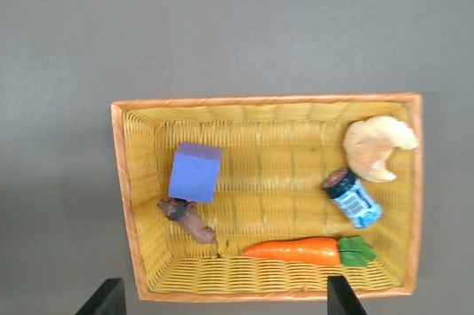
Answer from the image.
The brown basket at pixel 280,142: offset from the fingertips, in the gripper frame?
right by 5.8 centimeters, up by 4.1 centimeters and forward by 34.5 centimeters
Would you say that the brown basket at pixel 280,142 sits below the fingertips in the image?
nope
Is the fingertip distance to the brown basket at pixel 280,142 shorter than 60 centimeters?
yep
